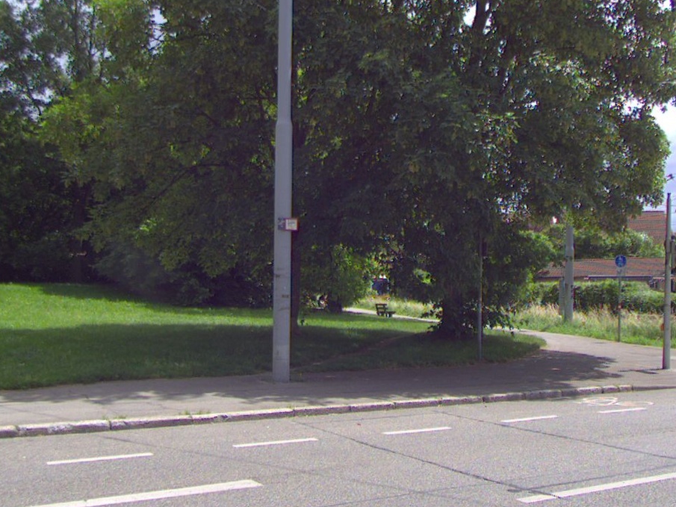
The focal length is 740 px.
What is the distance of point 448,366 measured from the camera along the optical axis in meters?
14.8

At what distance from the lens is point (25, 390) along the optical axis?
33.9ft

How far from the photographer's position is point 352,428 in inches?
350

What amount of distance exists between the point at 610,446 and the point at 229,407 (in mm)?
4559

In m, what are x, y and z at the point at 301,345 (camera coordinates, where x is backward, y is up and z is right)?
(-16.58, -2.01, -0.85)

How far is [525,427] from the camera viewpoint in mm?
8901

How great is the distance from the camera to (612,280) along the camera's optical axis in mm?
48220

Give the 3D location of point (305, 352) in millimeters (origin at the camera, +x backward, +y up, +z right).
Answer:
(-15952, -2076, -712)

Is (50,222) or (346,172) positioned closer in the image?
(346,172)

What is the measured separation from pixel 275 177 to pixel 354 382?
11.8 ft

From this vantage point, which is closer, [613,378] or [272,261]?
[272,261]

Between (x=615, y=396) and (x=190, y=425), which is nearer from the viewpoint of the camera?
(x=190, y=425)

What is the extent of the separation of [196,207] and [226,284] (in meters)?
19.5

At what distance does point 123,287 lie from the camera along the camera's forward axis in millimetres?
36691

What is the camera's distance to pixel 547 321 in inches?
1250

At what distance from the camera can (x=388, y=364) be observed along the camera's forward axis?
1488cm

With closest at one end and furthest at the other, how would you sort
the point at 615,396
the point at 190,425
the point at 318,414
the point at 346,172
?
the point at 190,425, the point at 318,414, the point at 615,396, the point at 346,172

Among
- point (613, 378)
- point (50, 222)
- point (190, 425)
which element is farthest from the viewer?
point (50, 222)

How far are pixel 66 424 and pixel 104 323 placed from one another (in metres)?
11.7

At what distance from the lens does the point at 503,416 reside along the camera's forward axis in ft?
32.5

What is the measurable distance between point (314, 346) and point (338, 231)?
9.95 ft

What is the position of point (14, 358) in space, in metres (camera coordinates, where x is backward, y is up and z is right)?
(-12.96, -1.85, -5.90)

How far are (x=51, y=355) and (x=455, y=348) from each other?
9.15m
